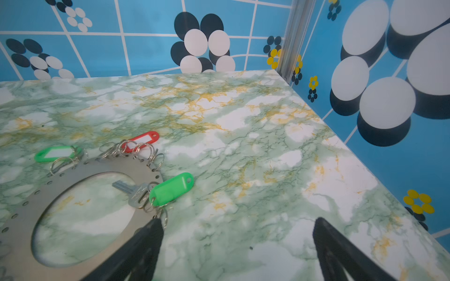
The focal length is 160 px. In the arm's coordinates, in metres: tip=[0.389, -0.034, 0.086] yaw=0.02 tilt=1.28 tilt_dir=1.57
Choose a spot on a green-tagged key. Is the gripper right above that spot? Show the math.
Green-tagged key: pixel (172, 188)
Going straight down, the gripper lands at: (228, 257)
Gap right in the image ≈ -0.064 m
Gap up in the image ≈ 0.054 m
Image right, in the arm's axes = (cos(yaw), sin(yaw)) = (cos(0.02), sin(0.02)) = (1.000, 0.020)
Image up, in the arm's axes = (-sin(yaw), cos(yaw)) = (-0.020, 1.000)
Move = gap right × image right + gap up × image up = -0.064 × (1.000, 0.020) + 0.054 × (-0.020, 1.000) = (-0.065, 0.053) m
Goal = tip + move = (0.389, -0.034) + (-0.065, 0.053) = (0.324, 0.019) m
Distance to move = √((-0.065)² + 0.053²) = 0.084 m
Lined up (within 0.02 m)? 0.084 ≥ 0.02, so no
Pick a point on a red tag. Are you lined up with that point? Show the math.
Red tag: pixel (150, 137)
Going straight down, the gripper lands at: (228, 257)
Gap right in the image ≈ -0.121 m
Gap up in the image ≈ 0.137 m
Image right, in the arm's axes = (cos(yaw), sin(yaw)) = (cos(0.02), sin(0.02)) = (1.000, 0.020)
Image up, in the arm's axes = (-sin(yaw), cos(yaw)) = (-0.020, 1.000)
Move = gap right × image right + gap up × image up = -0.121 × (1.000, 0.020) + 0.137 × (-0.020, 1.000) = (-0.124, 0.135) m
Goal = tip + move = (0.389, -0.034) + (-0.124, 0.135) = (0.265, 0.101) m
Distance to move = √((-0.124)² + 0.135²) = 0.183 m
Lined up (within 0.02 m)? 0.183 ≥ 0.02, so no
